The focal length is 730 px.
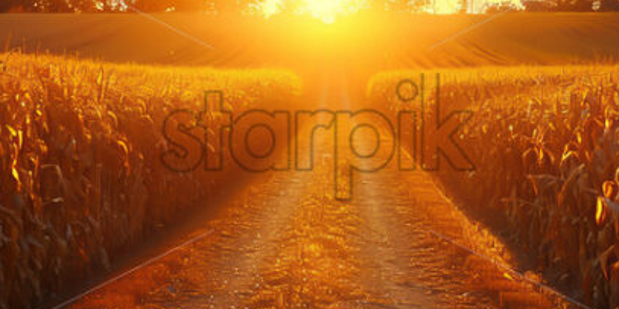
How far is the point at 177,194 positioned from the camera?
1376 centimetres

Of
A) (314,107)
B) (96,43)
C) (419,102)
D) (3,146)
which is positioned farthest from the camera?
(96,43)

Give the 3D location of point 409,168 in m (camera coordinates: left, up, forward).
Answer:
(-2.70, -0.37, 19.66)

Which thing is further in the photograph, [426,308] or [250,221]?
[250,221]

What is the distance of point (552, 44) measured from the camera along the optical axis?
65.5 metres

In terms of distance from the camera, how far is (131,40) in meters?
69.2

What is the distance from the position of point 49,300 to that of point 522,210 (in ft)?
23.3

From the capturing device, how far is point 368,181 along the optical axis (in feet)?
55.6

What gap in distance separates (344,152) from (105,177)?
470 inches

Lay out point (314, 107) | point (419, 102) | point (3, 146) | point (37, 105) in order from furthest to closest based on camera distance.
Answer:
point (314, 107), point (419, 102), point (37, 105), point (3, 146)

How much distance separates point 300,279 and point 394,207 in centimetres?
544

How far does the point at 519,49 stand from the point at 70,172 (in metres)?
60.5

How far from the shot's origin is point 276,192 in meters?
15.5

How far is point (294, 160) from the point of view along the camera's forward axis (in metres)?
20.6

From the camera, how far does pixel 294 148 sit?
23.5 meters

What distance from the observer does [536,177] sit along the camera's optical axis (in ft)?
32.7

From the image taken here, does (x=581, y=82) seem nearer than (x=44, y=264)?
No

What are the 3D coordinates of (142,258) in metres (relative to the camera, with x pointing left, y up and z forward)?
(2.39, -1.48, 10.57)

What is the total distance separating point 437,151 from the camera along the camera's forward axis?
2081 centimetres

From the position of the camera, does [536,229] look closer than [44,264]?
No

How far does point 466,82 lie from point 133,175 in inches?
520

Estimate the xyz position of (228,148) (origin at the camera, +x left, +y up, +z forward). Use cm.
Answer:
(206, 16, 1879)

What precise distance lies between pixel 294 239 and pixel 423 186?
6.15 m
